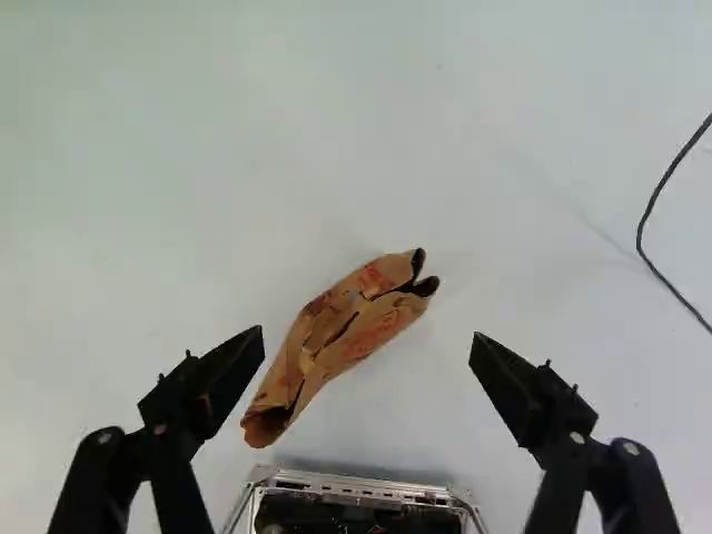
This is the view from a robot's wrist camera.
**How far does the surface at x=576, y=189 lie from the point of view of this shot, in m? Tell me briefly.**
Looks like 0.766m.

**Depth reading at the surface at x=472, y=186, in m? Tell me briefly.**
Estimated at 0.770m.

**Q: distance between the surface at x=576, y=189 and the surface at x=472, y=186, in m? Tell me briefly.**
Roughly 0.305m.

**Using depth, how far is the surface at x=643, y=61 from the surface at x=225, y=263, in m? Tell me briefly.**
About 1.389m apart.

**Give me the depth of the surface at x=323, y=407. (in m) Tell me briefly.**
The depth is 0.770m.

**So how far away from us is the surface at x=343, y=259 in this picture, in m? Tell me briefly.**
It's 0.770m away.

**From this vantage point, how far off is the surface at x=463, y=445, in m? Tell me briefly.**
0.767m, roughly.

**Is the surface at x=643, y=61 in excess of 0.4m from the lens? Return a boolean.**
True

